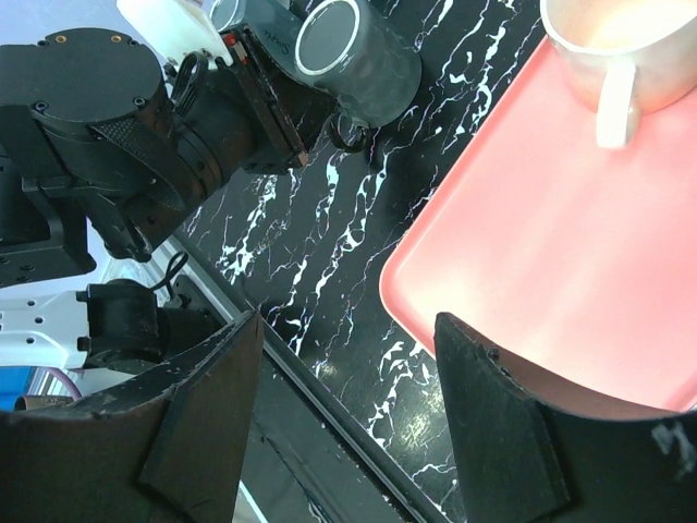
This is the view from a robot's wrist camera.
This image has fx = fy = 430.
Suppose the image is cut in two down the middle and only the left piece is saved. Is the white mug handle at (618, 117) in the saved piece? no
If this photo were flipped left to right, would the dark grey mug appear to the right or left of the white mug handle? right
Suppose you list the objects from nearest to farthest relative to the camera. Is the white mug handle listed earlier than the dark grey mug? yes
Would the dark grey mug take up less of the picture if it were relocated to the white mug handle's position? no
